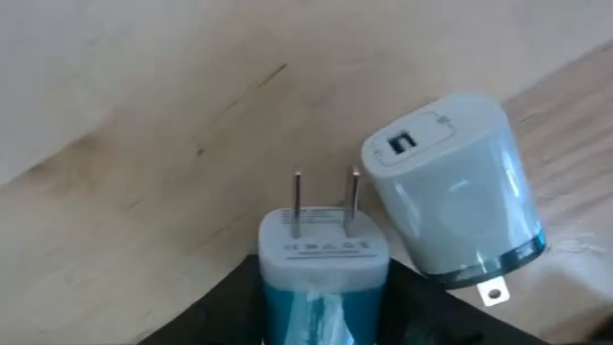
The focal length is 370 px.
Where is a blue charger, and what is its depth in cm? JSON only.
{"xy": [323, 299], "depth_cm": 8.2}
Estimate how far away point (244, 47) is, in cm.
8.3
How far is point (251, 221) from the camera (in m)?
0.102
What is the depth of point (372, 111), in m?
0.092
